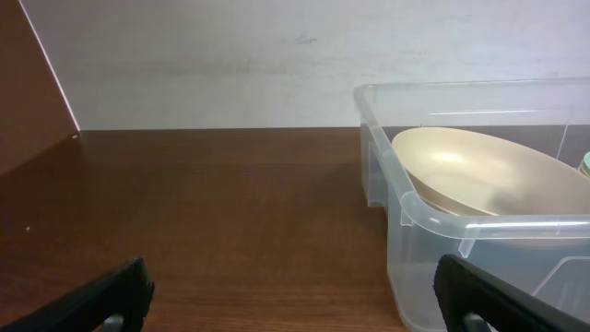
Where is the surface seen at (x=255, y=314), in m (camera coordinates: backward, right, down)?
(-0.267, -0.036, 0.132)

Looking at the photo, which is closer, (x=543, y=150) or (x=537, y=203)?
(x=537, y=203)

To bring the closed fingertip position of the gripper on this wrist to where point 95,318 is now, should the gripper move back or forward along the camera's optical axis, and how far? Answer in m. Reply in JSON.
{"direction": "back", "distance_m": 0.025}

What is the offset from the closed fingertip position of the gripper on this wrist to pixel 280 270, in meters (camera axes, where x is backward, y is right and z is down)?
(-0.212, -0.015, 0.073)

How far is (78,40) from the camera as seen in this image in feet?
1.880

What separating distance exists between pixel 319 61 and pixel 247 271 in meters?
0.406

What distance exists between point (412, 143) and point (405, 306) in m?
0.202

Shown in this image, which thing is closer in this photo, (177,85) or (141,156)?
(141,156)

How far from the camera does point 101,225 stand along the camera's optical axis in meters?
0.383

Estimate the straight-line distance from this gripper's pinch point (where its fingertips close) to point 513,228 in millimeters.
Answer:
135

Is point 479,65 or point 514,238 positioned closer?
point 514,238

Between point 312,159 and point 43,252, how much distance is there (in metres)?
0.380

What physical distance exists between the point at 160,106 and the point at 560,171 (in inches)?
26.33

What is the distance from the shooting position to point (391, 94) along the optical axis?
39.0 cm

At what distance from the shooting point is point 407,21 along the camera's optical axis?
514mm

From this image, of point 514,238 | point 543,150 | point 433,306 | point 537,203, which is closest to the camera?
point 514,238

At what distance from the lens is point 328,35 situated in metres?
0.535

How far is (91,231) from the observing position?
0.375 m

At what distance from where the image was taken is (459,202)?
0.820 feet

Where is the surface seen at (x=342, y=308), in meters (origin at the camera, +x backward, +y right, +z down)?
(-0.267, 0.041, 0.127)

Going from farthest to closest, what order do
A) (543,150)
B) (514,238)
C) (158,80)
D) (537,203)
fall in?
(158,80)
(543,150)
(537,203)
(514,238)

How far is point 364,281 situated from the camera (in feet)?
0.954

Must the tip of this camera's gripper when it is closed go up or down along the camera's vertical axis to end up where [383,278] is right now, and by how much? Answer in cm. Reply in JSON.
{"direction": "down", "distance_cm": 7.6}

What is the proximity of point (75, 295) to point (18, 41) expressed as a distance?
704 millimetres

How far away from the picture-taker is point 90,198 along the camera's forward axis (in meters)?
0.437

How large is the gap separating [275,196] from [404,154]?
17.9cm

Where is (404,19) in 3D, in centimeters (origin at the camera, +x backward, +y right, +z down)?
(-51.3, 18.6, -25.3)
